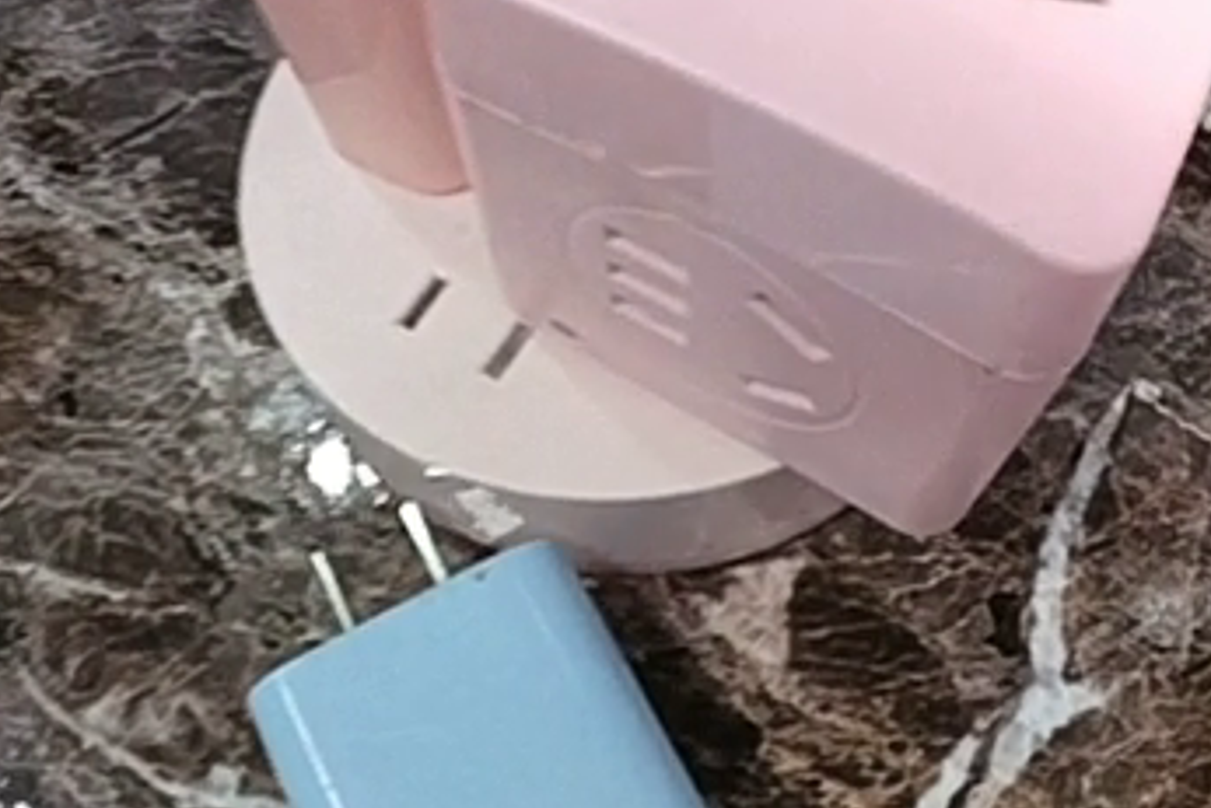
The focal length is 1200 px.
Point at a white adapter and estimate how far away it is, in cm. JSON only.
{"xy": [474, 410], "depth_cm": 13.7}
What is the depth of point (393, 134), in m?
0.134
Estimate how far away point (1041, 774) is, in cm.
14.0
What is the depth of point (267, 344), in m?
0.178
